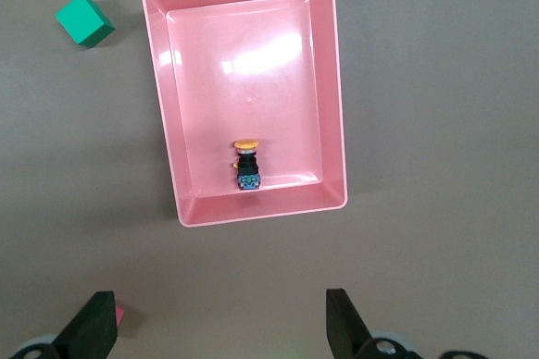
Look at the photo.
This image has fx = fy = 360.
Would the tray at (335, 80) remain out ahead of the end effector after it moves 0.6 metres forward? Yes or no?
No.
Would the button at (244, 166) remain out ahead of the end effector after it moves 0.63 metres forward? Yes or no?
No.
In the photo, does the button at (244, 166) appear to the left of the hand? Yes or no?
No.
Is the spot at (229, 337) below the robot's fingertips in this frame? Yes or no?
Yes.
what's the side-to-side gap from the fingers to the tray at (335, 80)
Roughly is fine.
Probably 14 centimetres to the right.
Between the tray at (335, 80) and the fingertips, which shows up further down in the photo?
The fingertips are further down in the photo.
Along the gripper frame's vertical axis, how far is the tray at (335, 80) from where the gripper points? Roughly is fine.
You'd move 14 centimetres up.
